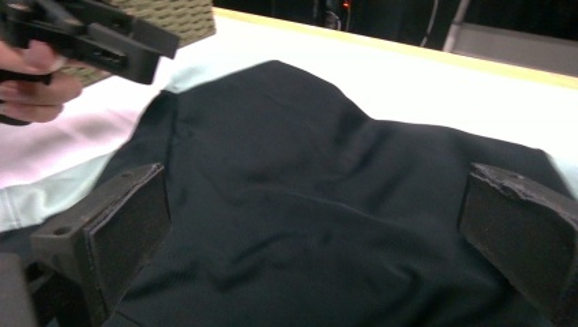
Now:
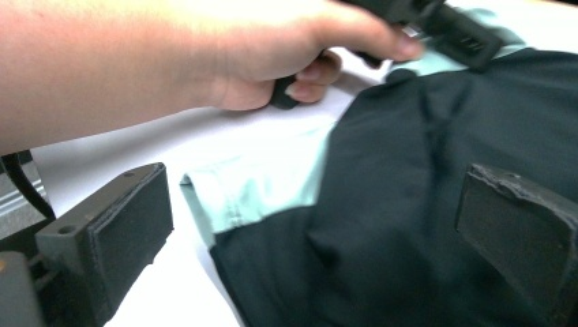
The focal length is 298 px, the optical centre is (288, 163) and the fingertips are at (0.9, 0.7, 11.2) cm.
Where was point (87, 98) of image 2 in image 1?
out of view
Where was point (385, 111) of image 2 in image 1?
[151, 126]
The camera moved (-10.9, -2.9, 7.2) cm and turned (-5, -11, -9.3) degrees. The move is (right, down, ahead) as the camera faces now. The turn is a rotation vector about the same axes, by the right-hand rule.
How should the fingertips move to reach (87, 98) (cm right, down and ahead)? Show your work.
Same point in image 1: out of view, so can't triangulate
Depth ≈ 16.2 cm
Right of the camera = (x - centre x) × depth / focal length = (87 - 288) × 16.2 / 298 = -10.9 cm
Down from the camera = (y - centre y) × depth / focal length = (98 - 163) × 16.2 / 298 = -3.5 cm
Offset = (right, down, depth) - fingertips = (-10.9, -3.5, 16.2) - (0.9, 0.7, 11.2) = (-11.8, -4.2, 5.0) cm
Between the fingers? no
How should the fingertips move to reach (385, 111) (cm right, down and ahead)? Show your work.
Same point in image 1: (151, 126)
Lens distortion: small
Without the rotation = (151, 126) rotated by (5, 11, 9.3) degrees = (223, 86)
Shift in x = 223 - 385 = -162 px
Pixels from centre = 223 - 288 = -65 px
Depth = (focal length × move right - pixels from centre × move ahead) / shift = (298 × (-10.9) - (-65) × 7.2) / (-162) = (-3248.2 - (-468)) / (-162) = -2780.2 / (-162) = 17.2 cm
Right of the camera = (x - centre x) × depth / focal length = (385 - 288) × 17.2 / 298 = 5.6 cm
Down from the camera = (y - centre y) × depth / focal length = (111 - 163) × 17.2 / 298 = -3.0 cm
Offset = (right, down, depth) - fingertips = (5.6, -3.0, 17.2) - (0.9, 0.7, 11.2) = (4.7, -3.7, 6.0) cm
Between the fingers? no
